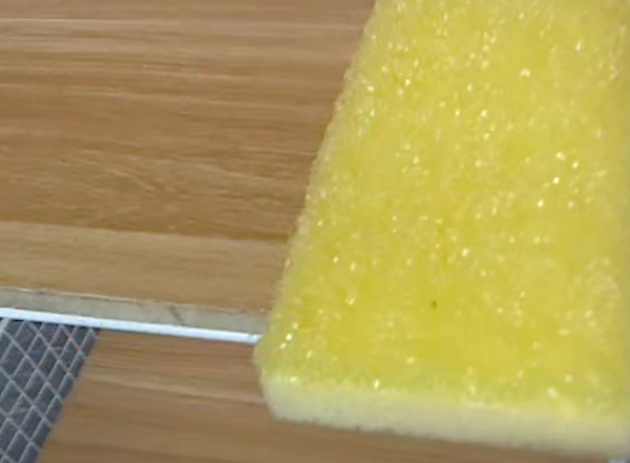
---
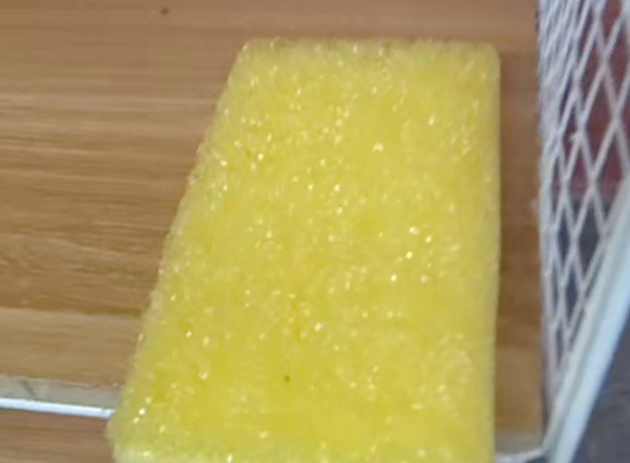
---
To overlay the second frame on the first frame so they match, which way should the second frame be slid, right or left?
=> Right
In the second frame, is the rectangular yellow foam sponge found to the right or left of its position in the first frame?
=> Left
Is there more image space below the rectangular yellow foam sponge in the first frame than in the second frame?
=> Yes
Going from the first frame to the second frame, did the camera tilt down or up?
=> Up
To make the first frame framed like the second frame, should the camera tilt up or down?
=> Up
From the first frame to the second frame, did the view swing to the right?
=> Yes
